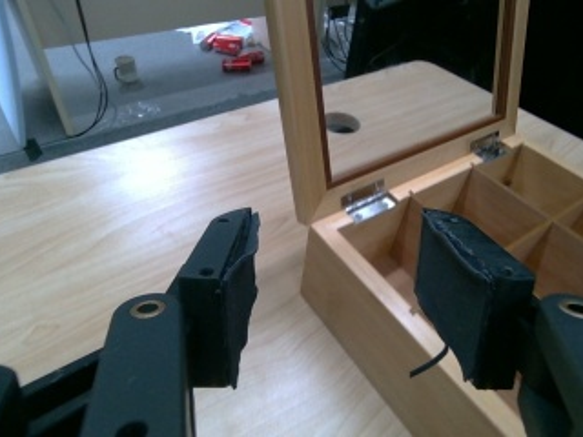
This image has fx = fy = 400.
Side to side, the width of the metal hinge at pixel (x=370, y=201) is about 21 mm.
